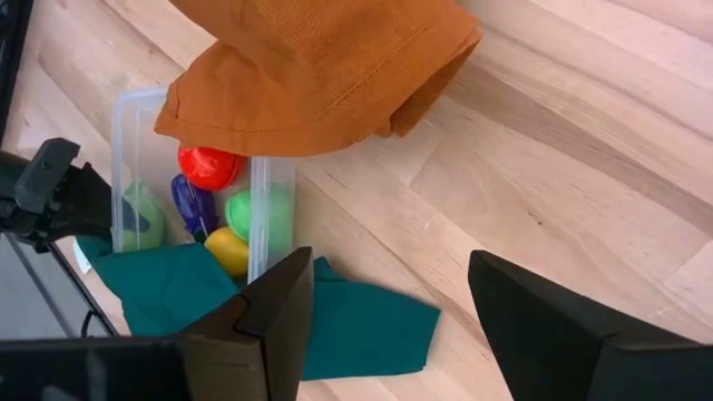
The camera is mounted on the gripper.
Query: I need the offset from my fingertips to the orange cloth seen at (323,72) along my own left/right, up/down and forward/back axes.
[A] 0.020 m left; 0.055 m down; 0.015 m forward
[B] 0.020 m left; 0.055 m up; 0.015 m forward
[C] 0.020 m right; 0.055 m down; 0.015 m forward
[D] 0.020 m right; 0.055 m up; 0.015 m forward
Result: B
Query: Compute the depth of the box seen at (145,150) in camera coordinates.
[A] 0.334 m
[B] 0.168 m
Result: A
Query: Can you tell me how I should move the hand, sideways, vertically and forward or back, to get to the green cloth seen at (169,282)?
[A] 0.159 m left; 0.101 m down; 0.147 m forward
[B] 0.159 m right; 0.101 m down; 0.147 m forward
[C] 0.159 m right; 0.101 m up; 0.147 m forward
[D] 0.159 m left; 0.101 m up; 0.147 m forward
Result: A
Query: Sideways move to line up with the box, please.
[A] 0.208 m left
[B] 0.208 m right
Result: A
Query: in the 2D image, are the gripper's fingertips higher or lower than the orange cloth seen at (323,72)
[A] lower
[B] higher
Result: A
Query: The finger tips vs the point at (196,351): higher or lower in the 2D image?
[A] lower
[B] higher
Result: B
